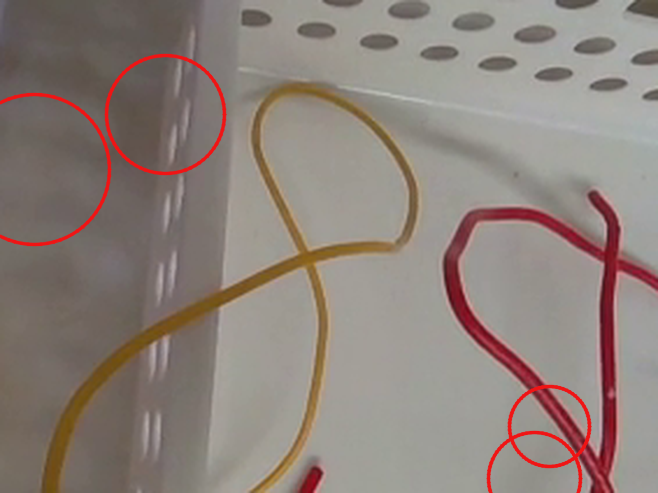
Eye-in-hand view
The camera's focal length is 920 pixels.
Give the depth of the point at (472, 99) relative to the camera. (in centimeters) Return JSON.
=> {"estimate_cm": 22.6}
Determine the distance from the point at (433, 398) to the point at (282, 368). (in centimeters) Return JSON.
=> {"estimate_cm": 3.7}
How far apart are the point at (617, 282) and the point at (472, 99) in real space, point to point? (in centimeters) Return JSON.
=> {"estimate_cm": 6.0}
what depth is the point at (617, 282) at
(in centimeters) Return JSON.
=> {"estimate_cm": 24.0}
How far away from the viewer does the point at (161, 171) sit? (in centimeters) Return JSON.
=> {"estimate_cm": 19.8}
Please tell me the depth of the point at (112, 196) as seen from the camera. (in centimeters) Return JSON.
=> {"estimate_cm": 20.1}
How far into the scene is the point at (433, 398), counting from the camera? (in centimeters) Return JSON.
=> {"estimate_cm": 21.7}
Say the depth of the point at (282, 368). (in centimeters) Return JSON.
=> {"estimate_cm": 20.5}
